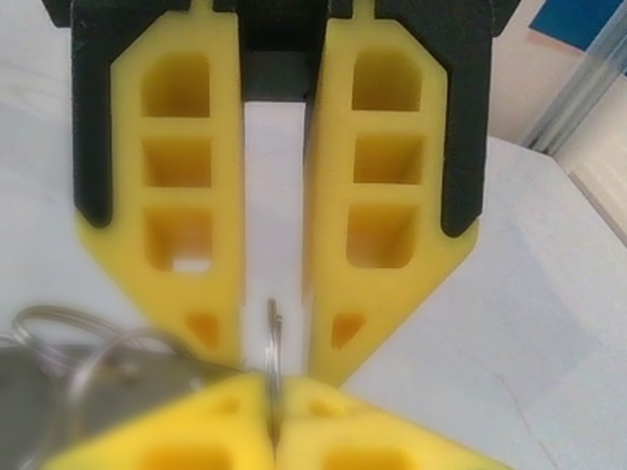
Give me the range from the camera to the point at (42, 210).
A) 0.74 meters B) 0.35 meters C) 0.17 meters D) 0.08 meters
B
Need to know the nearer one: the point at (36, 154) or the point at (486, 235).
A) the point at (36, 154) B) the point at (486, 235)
A
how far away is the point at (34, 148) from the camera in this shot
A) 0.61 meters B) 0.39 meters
B
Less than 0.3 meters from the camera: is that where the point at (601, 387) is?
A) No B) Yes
A
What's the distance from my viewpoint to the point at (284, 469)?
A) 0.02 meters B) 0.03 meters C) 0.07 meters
C
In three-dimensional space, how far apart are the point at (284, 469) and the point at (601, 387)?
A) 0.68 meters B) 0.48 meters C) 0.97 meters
B
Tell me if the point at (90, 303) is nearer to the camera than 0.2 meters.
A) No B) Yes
A
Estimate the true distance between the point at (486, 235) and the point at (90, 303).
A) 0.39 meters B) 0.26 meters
A
